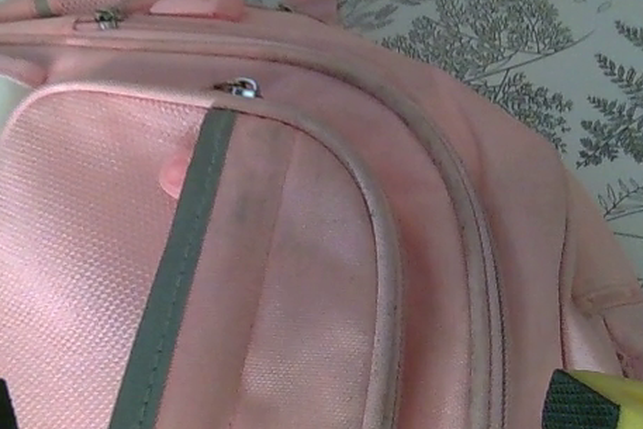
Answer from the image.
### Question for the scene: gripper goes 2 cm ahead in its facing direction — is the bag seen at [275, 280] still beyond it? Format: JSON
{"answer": true}

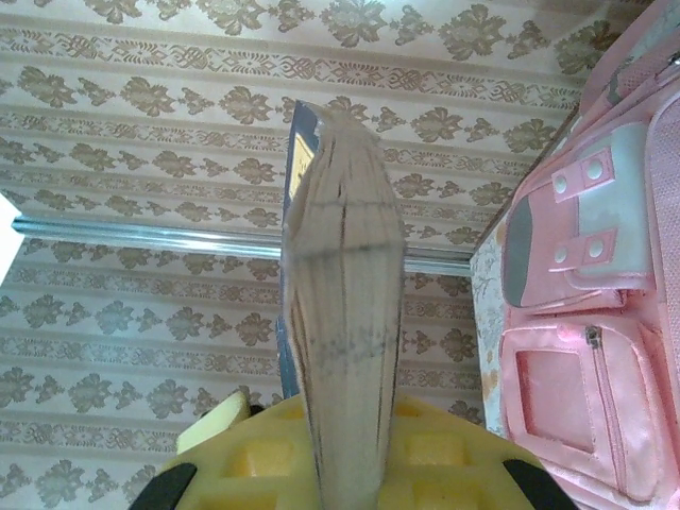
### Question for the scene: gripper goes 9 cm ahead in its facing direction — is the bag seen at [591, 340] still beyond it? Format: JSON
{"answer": true}

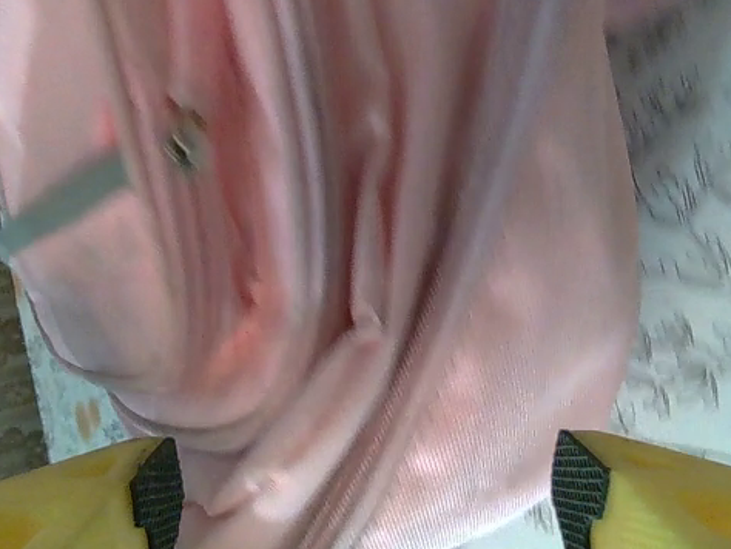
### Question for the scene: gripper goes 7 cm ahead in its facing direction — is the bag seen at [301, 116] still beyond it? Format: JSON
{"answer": false}

